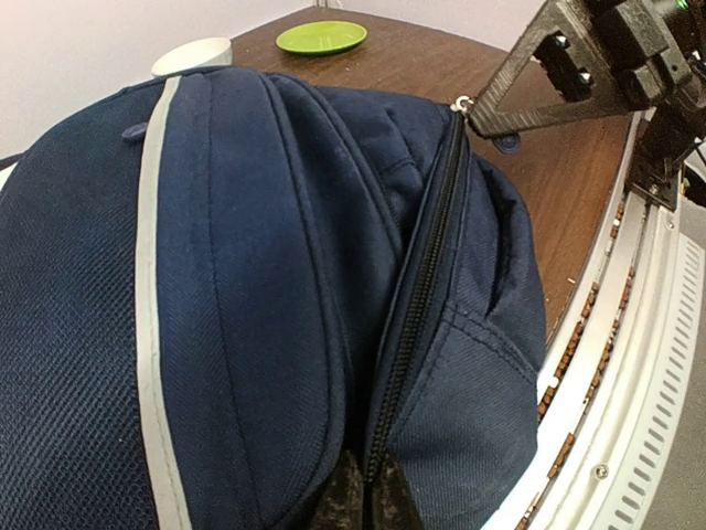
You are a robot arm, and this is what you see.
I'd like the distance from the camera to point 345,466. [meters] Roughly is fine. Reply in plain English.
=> From where the picture was taken, point 345,466 is about 0.08 meters away.
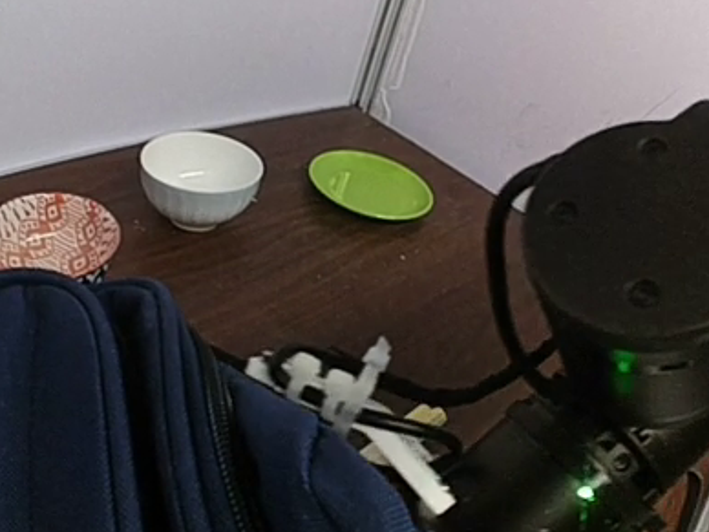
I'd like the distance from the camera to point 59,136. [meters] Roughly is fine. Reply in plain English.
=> From where the picture was taken, point 59,136 is about 0.64 meters away.
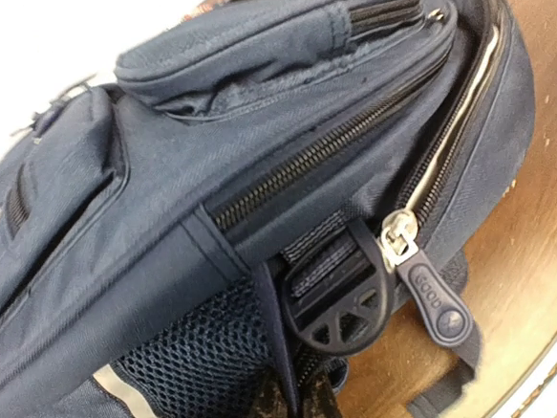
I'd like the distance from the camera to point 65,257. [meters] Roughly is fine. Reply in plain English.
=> From where the picture was taken, point 65,257 is about 0.08 meters away.
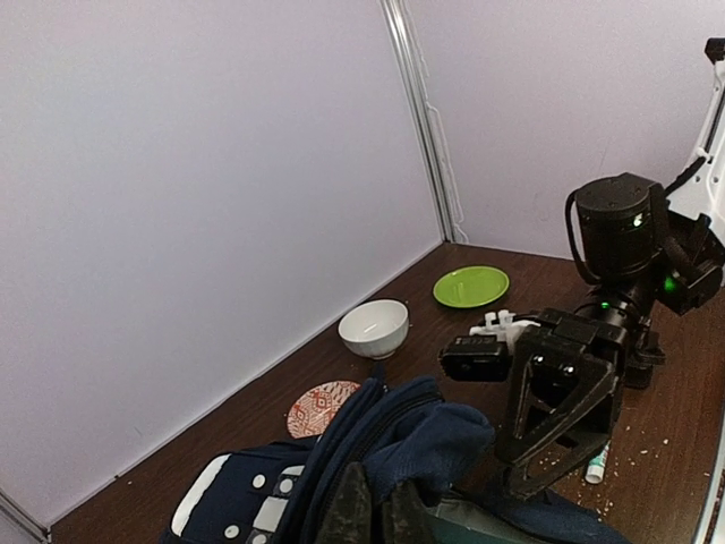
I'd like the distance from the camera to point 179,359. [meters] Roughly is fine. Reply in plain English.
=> From where the picture was taken, point 179,359 is about 0.61 meters away.
